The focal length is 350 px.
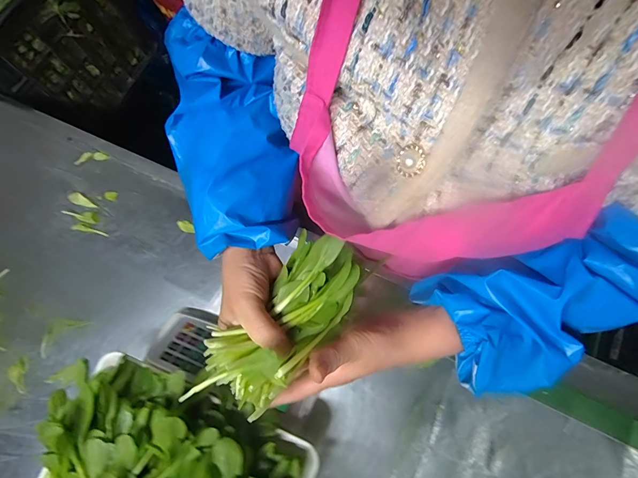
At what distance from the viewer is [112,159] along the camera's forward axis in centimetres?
56.2

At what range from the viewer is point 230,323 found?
32.1 centimetres

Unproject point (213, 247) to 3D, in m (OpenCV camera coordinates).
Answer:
(-0.098, 0.008, 0.322)

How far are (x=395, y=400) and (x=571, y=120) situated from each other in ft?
1.366

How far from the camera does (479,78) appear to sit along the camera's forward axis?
16.8 centimetres

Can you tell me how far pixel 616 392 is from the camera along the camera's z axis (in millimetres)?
452

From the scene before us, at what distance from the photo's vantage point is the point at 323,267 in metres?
0.307

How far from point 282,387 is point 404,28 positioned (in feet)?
0.876

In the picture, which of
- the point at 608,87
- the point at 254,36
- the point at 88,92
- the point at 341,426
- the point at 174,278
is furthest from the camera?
the point at 88,92

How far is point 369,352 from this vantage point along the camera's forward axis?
30.3cm

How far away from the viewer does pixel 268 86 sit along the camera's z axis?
32.2cm

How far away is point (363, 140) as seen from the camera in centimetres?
22.4

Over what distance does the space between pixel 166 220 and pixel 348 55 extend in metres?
0.441

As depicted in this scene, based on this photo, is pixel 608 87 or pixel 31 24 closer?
pixel 608 87

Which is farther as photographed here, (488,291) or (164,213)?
(164,213)

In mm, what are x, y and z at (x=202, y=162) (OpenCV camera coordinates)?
(-115, -75, 341)

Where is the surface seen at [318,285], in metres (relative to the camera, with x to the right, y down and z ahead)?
(0.000, 0.043, 0.318)

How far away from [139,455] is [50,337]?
291 millimetres

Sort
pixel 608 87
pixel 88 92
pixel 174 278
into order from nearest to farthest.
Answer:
pixel 608 87 < pixel 174 278 < pixel 88 92

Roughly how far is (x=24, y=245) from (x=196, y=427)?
42.7 centimetres

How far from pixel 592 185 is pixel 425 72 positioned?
0.109m

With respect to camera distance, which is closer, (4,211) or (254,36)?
(254,36)

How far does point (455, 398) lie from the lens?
0.469 metres
